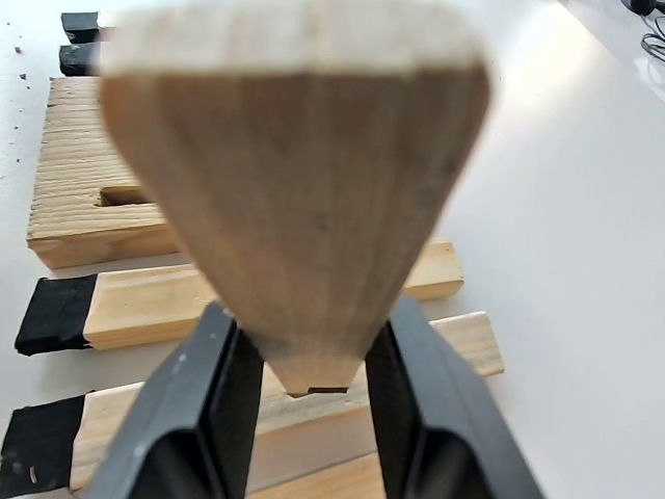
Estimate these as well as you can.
> What is the distance between the camera and point (40,262)?
A. 8.1 cm B. 16.7 cm
B.
> So how far away from us is point (30,392) in this picture?
A. 7.6 cm B. 13.8 cm
B.
> Which of the two, point (131,259) or point (67,326), is further from the camera?
A. point (67,326) B. point (131,259)
B.
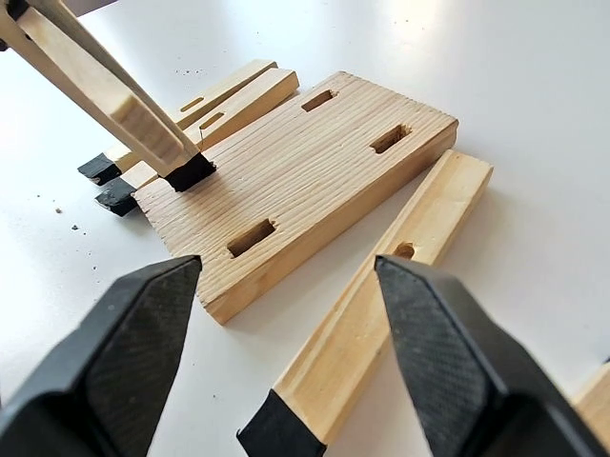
> What is the distance between the camera and point (270,260)?
A. 78.9 cm B. 27.6 cm C. 46.7 cm D. 16.4 cm
D.
> So how far away from us is point (278,230) in this picture?
A. 3.7 cm B. 17.2 cm C. 37.0 cm D. 8.0 cm
B.
> Which of the two, point (376,168) or point (24,204), is further from the camera?
A. point (376,168) B. point (24,204)
B.
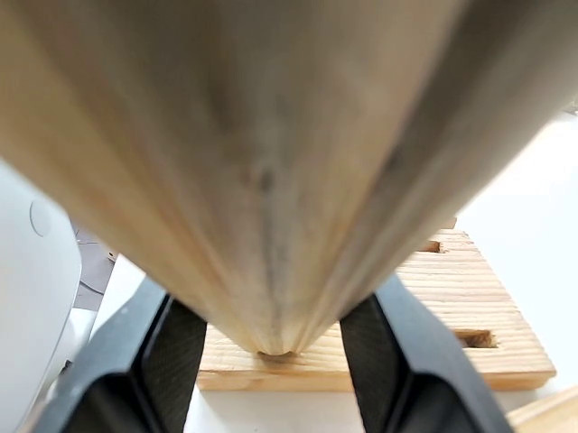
> What is the distance between the camera and point (540,265)?
A. 49.2 cm B. 98.6 cm C. 12.3 cm D. 24.6 cm
D.
> So how far away from us is point (286,182) in this picture?
A. 0.5 cm B. 4.0 cm C. 2.0 cm D. 1.0 cm
B.
> Which of the two, point (66,146) or point (542,271), is further from the camera?
A. point (66,146) B. point (542,271)
B.
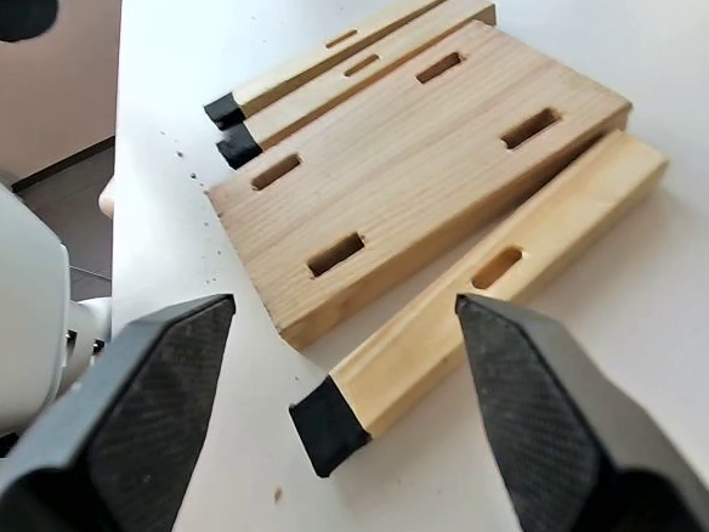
> What is the distance between the camera and point (237,107)?
A. 29.6 cm B. 45.6 cm
A.
> So how far away from us is point (200,349) in this picture?
A. 5.0 cm B. 8.1 cm
B.
> Which of the two, point (200,389) or point (566,186), is further from the camera?
A. point (566,186) B. point (200,389)
A.
